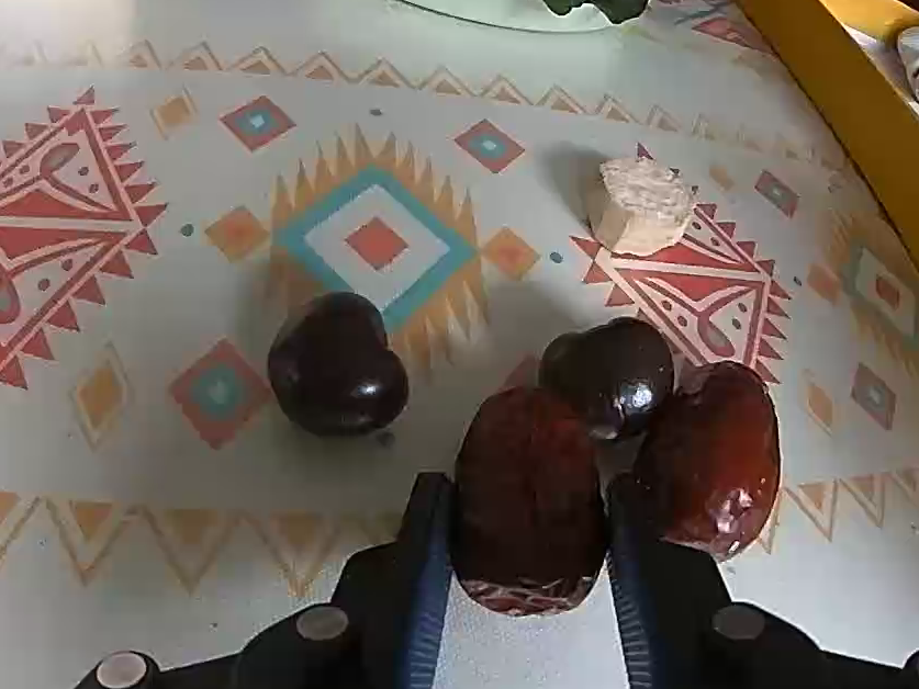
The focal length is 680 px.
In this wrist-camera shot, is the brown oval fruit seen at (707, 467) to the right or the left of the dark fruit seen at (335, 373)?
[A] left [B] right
B
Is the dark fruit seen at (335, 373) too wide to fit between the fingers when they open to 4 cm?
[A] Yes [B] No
B
